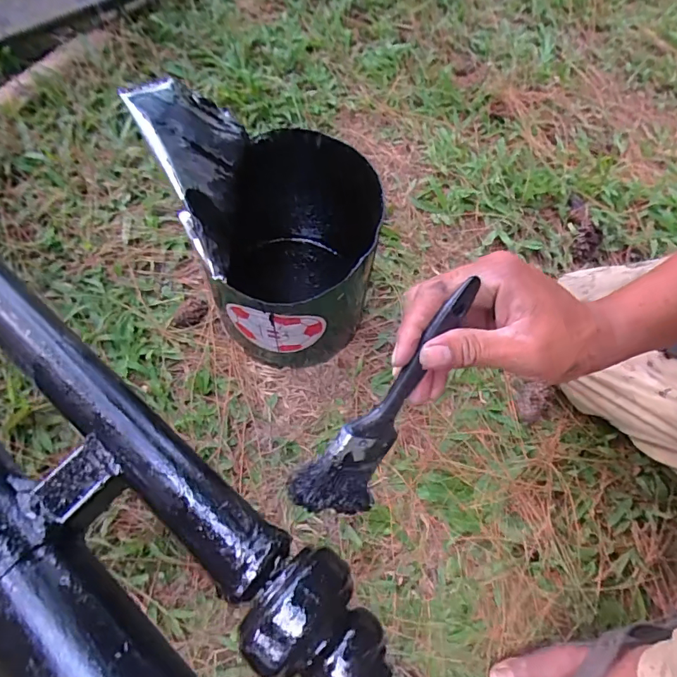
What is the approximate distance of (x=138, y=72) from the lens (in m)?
0.840

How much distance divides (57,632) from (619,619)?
1.639 feet

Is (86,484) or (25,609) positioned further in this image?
(86,484)

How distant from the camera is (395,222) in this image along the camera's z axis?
0.713 m

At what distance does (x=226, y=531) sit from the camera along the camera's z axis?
0.284 metres

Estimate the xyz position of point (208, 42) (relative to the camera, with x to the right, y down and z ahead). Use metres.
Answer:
(-0.248, -0.566, 0.907)

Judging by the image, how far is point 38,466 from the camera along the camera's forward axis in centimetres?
50.7

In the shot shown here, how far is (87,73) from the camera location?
808 mm

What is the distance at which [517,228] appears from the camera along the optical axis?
71.6 cm

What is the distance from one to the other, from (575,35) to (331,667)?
1222 millimetres

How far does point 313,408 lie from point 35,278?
0.409 meters

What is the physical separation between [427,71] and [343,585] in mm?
906

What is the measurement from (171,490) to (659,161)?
0.907m

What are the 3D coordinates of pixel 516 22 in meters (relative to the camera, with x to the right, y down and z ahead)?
(0.382, -0.677, 1.017)

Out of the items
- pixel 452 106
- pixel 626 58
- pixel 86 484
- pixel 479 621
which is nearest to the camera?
pixel 86 484

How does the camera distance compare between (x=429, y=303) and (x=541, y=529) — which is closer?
(x=429, y=303)

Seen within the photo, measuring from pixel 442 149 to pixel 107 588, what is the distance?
74.4 cm

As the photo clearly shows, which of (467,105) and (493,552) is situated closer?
(493,552)

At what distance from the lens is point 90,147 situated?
744 millimetres

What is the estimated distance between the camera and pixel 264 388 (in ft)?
1.889

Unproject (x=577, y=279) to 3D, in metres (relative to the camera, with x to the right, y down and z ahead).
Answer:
(0.286, -0.070, 0.567)

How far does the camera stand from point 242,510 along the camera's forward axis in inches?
11.73

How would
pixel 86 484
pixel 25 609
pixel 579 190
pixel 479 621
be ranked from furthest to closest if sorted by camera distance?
pixel 579 190
pixel 479 621
pixel 86 484
pixel 25 609
